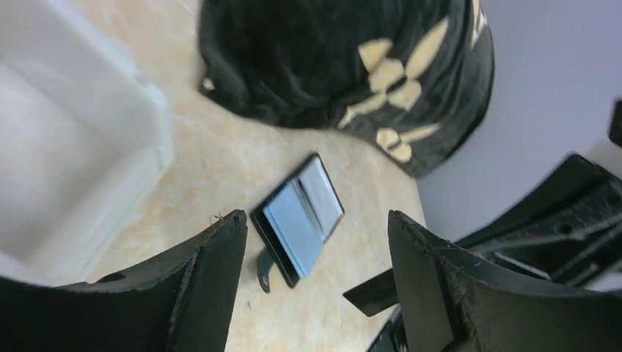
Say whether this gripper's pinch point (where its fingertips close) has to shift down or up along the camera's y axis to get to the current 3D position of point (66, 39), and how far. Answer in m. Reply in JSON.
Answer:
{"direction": "up", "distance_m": 0.091}

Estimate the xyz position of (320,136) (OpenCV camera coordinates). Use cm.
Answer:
(0.7, -5.9, 47.5)

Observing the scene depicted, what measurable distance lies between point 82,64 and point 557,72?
0.813 metres

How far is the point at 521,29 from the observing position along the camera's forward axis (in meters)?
0.678

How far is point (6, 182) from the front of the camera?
18.4cm

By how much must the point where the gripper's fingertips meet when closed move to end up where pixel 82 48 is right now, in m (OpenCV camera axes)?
(-0.123, -0.086, 0.016)

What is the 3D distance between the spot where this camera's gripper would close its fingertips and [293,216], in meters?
0.223

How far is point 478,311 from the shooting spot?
66mm

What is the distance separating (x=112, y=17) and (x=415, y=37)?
0.310 m

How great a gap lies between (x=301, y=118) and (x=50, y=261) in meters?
0.275

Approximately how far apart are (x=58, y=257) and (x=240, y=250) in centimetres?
10.3

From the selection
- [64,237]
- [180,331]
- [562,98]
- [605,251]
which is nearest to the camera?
[180,331]

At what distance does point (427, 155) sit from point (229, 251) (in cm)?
63.8

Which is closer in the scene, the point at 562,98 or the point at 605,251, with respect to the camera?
the point at 605,251

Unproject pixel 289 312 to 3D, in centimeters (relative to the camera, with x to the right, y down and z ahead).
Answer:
(-3.0, 15.2, 35.2)

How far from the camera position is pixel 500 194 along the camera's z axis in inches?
30.01

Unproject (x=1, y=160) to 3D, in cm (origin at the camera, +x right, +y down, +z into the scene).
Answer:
(-18.4, -0.9, 18.4)

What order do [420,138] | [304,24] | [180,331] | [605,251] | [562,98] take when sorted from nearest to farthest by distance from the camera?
[180,331]
[605,251]
[304,24]
[420,138]
[562,98]

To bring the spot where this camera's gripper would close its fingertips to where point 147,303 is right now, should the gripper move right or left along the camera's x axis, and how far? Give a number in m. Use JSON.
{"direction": "left", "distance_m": 0.034}

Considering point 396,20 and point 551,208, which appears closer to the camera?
point 551,208

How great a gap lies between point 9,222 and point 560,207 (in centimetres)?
35.2

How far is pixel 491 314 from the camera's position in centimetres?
6.1

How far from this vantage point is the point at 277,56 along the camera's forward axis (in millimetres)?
321

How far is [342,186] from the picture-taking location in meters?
0.496

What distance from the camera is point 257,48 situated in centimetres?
32.7

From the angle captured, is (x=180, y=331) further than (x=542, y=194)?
No

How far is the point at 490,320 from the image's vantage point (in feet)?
0.200
